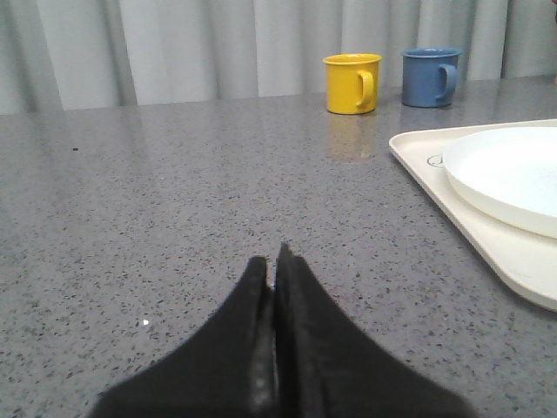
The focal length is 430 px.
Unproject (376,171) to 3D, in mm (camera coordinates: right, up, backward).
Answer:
(88, 17, -386)

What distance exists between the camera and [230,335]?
0.07 m

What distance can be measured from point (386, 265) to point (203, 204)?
0.16 m

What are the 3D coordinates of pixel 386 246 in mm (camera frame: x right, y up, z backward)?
(69, -36, -274)

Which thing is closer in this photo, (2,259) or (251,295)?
(251,295)

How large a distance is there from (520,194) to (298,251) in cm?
17.7

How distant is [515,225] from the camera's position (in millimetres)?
275

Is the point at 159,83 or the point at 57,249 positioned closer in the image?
the point at 57,249

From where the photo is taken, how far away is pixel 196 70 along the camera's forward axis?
66.8 centimetres

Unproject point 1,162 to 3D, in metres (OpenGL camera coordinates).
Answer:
(-0.306, 0.030, -0.475)

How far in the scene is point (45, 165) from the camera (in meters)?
0.46

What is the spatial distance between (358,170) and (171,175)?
6.92 inches

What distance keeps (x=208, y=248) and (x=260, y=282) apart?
0.623ft

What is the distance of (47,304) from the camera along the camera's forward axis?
242 millimetres

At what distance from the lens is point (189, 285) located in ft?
0.82

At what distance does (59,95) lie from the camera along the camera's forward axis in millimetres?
673

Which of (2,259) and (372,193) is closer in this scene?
(2,259)

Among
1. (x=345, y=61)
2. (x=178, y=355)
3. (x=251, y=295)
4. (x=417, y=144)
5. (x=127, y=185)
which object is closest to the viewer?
(x=178, y=355)

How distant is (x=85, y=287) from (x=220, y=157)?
0.22 metres

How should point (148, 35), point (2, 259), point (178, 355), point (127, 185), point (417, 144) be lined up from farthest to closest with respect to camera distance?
point (148, 35)
point (417, 144)
point (127, 185)
point (2, 259)
point (178, 355)

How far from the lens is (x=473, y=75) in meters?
0.71

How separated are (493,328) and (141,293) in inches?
7.30

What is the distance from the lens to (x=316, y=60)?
2.261 ft
